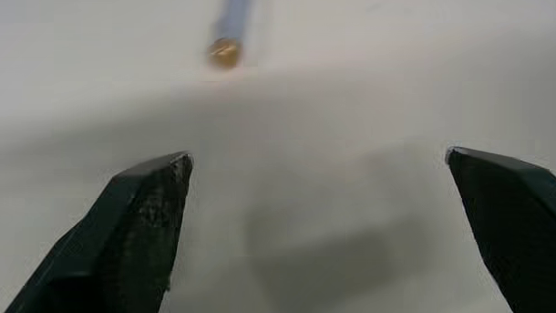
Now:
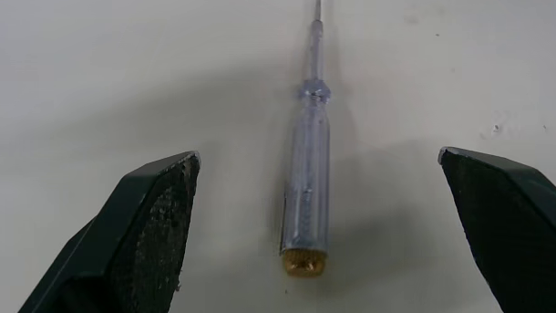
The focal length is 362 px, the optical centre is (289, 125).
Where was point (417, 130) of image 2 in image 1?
[299, 0]
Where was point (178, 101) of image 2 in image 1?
out of view
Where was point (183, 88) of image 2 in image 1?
out of view
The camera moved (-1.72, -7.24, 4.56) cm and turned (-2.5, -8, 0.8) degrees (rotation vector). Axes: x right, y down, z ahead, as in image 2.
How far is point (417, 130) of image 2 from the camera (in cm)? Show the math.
Match in image 1: (299, 0)
Lens distortion: small
Corrected for the turn = (299, 0) rotated by (2.5, 8, -0.8) degrees = (349, -20)
Shift in y = -20 - 130 = -150 px
Pixels from centre = -20 - 125 = -145 px
Depth = (focal length * move down - pixels from centre * move ahead) / shift = (362 * (-7.24) - (-145) * 4.56) / (-150) = (-2620.88 - (-661.2)) / (-150) = -1959.68 / (-150) = 13.1 cm
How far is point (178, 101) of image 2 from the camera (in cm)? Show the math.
Match in image 1: out of view, so can't triangulate
Depth: about 14.2 cm
